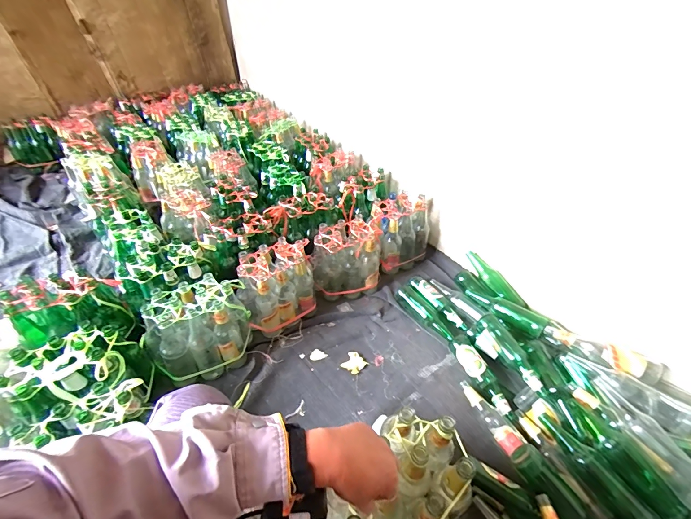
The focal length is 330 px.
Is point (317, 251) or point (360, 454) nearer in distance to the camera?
point (360, 454)

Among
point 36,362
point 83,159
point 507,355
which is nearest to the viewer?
point 36,362

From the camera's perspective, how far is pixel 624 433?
0.764 metres

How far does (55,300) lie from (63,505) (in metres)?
0.831

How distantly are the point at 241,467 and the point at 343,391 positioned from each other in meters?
0.678

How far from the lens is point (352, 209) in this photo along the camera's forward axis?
1.424 m

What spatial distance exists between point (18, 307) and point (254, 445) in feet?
3.056

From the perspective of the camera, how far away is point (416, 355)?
1.097 meters

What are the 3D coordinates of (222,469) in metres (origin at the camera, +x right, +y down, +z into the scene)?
(-0.126, 0.217, 0.339)

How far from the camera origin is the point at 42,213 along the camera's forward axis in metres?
1.497

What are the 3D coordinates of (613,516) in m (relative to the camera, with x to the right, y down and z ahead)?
(0.594, 0.570, 0.730)

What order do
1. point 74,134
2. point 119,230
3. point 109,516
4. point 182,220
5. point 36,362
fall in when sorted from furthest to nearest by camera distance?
point 74,134, point 182,220, point 119,230, point 36,362, point 109,516

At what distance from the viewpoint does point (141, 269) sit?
101.2 cm

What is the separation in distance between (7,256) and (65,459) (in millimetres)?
1546

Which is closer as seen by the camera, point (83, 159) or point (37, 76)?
point (83, 159)

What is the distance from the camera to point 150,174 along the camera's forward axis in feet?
5.093

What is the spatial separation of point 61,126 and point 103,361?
1564 millimetres

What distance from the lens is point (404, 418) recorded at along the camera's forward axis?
1.850 feet

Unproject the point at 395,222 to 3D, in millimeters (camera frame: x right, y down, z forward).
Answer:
(189, -139, 1231)

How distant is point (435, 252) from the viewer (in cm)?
143.8

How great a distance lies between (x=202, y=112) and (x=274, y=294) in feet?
5.240

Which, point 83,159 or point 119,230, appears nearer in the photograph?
point 119,230

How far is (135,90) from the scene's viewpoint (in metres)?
1.927
